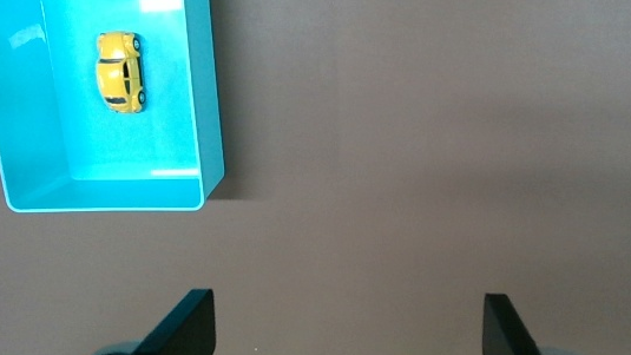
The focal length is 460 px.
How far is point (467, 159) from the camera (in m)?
0.62
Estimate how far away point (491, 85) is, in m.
0.60
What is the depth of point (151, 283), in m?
0.67
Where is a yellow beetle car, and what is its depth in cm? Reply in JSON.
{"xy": [119, 70], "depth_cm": 57.4}
